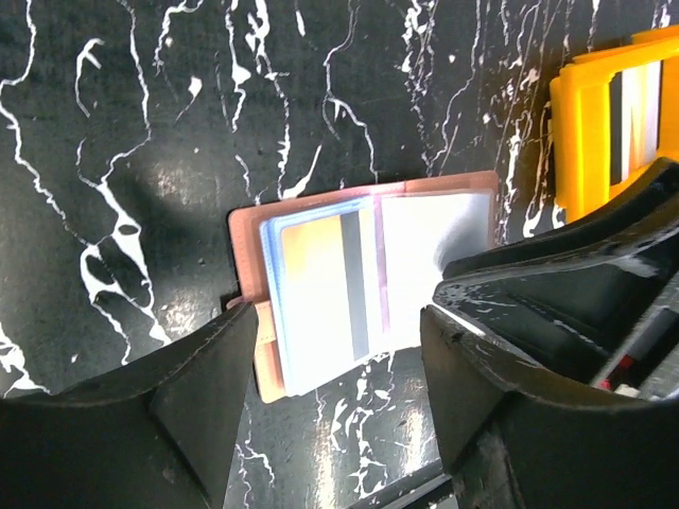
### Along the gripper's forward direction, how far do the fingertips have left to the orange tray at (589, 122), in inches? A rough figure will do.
7 inches

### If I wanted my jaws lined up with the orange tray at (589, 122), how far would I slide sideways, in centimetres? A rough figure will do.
17 centimetres to the right

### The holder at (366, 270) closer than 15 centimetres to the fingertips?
yes

